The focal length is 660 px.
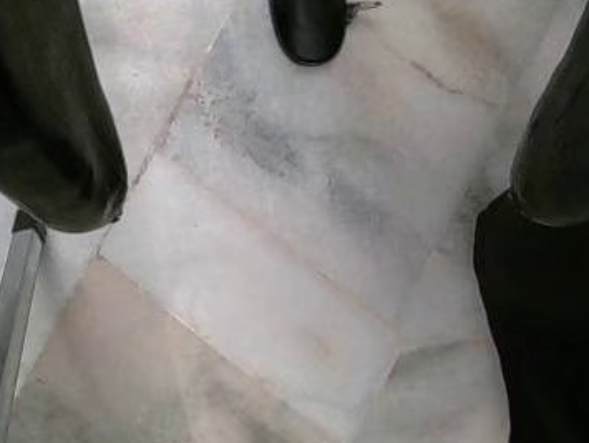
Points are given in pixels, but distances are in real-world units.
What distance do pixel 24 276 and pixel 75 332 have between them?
0.295 feet

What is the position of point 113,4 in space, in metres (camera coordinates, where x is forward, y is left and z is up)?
(0.607, 0.164, 0.197)

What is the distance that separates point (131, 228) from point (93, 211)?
0.545m

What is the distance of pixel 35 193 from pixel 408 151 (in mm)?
573

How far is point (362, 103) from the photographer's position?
62.8 centimetres

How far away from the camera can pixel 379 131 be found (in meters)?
0.631

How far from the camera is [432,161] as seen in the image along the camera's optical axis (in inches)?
24.99

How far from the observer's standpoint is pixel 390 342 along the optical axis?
648 mm

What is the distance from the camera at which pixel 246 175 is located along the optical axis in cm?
62.7

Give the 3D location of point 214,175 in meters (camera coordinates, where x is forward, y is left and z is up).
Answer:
(0.625, 0.075, 0.043)

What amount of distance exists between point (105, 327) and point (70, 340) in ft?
0.116

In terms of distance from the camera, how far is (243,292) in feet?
2.088

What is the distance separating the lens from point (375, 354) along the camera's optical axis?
25.51 inches

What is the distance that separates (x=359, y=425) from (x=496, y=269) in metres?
0.227

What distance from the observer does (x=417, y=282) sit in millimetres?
644

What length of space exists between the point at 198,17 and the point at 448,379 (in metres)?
0.425

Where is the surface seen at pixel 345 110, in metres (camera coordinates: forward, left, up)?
(0.627, -0.049, 0.104)

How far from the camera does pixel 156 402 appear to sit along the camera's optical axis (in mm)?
641
